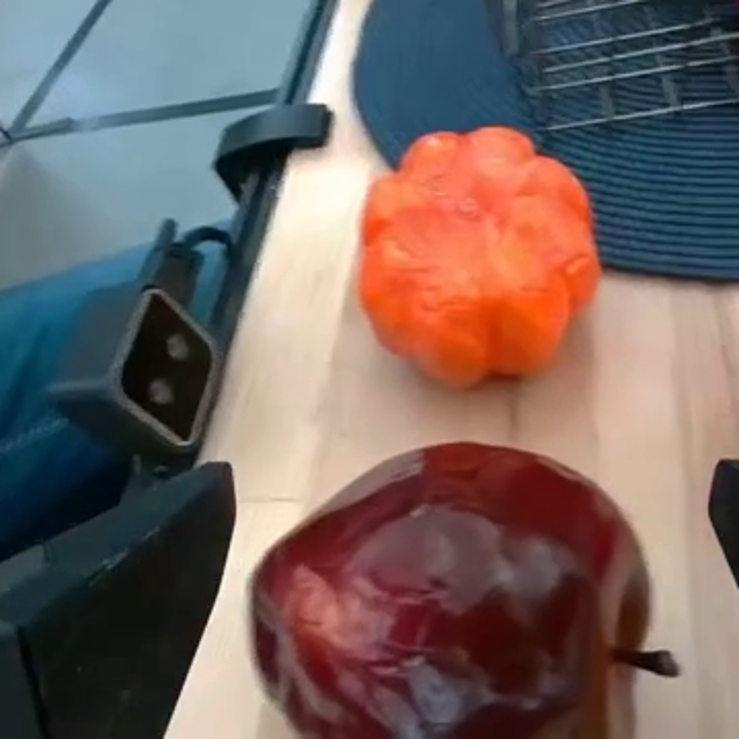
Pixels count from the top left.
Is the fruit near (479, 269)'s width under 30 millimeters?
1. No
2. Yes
1
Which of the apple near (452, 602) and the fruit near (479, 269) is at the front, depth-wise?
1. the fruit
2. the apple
2
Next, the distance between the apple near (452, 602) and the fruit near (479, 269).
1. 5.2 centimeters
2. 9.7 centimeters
2
